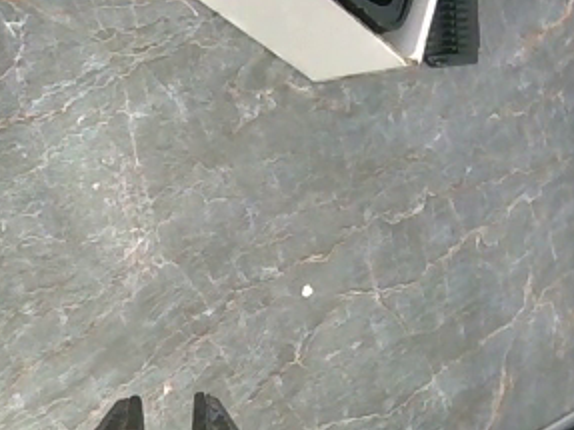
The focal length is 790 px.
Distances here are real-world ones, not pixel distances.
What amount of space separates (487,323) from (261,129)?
233 mm

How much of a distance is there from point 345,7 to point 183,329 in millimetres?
155

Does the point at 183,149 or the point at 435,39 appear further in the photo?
the point at 435,39

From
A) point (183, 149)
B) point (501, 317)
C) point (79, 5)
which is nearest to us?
point (79, 5)

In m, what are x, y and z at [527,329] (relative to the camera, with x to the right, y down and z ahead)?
(0.165, 0.081, 0.567)

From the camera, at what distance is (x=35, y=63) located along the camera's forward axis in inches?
11.80

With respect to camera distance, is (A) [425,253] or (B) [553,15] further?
(B) [553,15]

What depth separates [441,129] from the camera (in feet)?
1.607

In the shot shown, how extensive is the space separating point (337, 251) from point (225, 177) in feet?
0.286

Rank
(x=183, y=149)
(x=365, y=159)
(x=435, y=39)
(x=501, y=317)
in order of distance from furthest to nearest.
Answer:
(x=501, y=317)
(x=435, y=39)
(x=365, y=159)
(x=183, y=149)

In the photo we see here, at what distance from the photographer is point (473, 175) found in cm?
51.4

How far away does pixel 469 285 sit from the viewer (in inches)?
20.26

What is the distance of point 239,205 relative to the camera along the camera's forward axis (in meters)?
0.375

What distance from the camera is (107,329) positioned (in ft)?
1.057

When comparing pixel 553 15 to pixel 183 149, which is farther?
pixel 553 15

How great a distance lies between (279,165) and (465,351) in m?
0.202

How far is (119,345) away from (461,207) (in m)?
0.259

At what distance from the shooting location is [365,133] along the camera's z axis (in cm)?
44.0

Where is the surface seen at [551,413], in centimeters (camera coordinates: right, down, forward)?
(19.5, 14.8, 59.9)

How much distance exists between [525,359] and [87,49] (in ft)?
1.281

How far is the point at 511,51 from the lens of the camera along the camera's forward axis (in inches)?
21.31

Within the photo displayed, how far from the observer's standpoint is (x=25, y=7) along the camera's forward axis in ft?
0.975

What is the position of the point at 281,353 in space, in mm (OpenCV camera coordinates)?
(-3, 70, 397)
